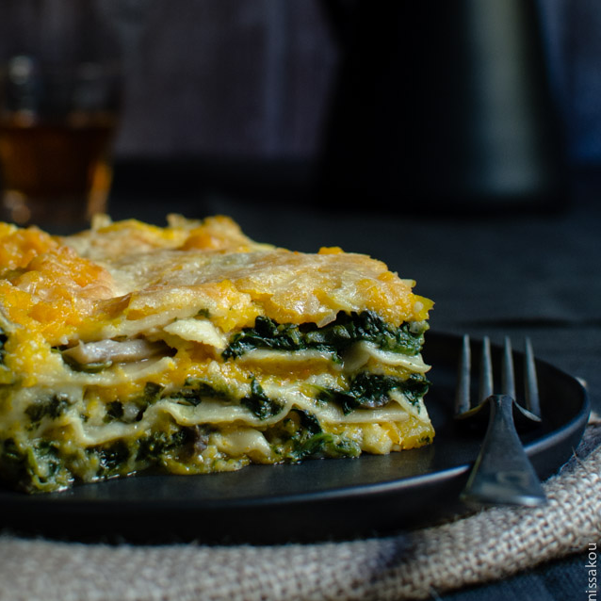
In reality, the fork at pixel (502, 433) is 2.1 cm wide.
